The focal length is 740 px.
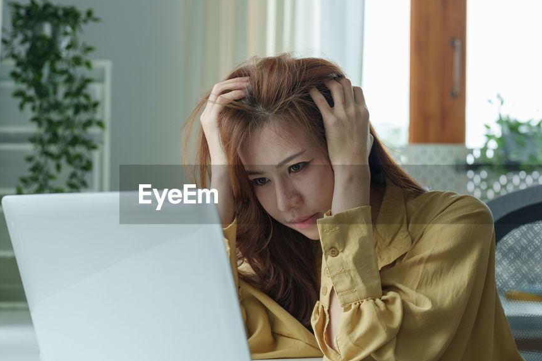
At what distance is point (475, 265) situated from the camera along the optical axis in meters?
0.99

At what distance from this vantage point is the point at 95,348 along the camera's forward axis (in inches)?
30.7

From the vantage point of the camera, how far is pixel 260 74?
1.20 meters

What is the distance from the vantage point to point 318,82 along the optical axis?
46.5 inches

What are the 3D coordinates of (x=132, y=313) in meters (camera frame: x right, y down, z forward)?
(-0.14, 0.13, 0.73)

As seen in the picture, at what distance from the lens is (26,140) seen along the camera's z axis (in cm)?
232

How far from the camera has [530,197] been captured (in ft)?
3.73

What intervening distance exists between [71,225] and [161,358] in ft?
0.53

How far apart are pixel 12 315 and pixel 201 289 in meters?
1.33

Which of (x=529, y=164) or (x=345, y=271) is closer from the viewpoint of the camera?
(x=345, y=271)

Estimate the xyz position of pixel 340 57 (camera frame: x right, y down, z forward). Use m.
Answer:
(0.20, -0.37, 2.21)

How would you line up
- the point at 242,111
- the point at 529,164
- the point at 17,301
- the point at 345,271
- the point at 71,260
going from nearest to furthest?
the point at 71,260
the point at 345,271
the point at 242,111
the point at 17,301
the point at 529,164

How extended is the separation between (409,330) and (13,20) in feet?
5.67

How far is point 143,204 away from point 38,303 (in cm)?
22

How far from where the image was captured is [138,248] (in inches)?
27.6

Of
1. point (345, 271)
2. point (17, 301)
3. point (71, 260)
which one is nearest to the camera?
point (71, 260)

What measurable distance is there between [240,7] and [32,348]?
1.51 metres

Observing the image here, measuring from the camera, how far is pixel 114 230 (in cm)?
71

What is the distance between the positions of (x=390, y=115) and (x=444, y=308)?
72.1 inches

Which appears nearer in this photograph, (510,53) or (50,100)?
(50,100)

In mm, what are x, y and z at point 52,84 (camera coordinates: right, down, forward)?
(-645, -284, 2153)

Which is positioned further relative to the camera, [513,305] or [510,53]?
[510,53]

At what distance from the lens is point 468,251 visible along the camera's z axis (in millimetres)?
1006
